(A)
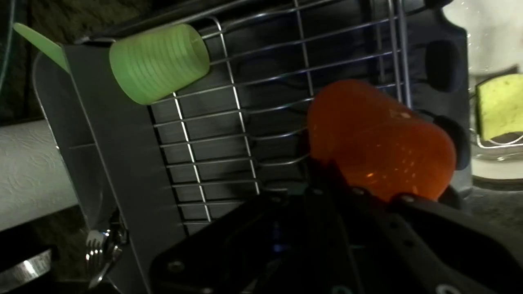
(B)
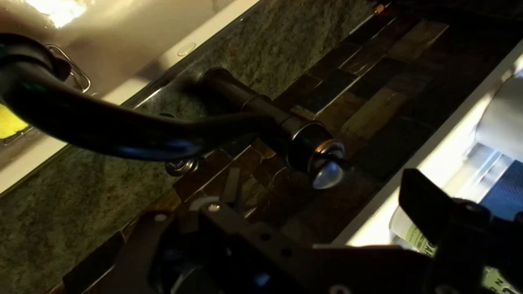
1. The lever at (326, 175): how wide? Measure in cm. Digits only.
3.1
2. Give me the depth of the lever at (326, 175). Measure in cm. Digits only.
27.6
